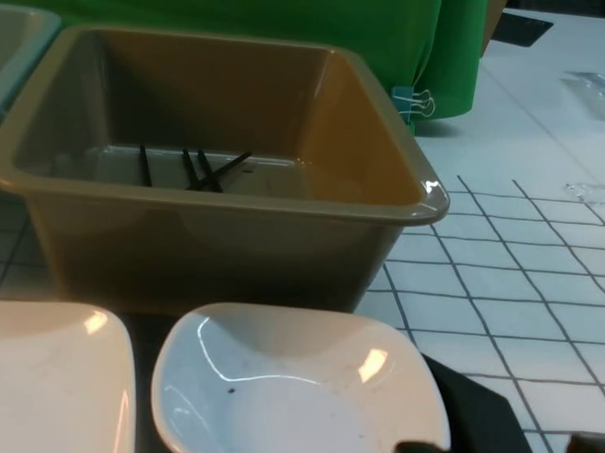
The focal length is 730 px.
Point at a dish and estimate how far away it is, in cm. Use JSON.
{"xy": [292, 388], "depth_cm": 37.4}
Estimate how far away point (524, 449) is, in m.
0.333
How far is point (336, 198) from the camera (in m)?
0.539
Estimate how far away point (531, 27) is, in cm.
120.8
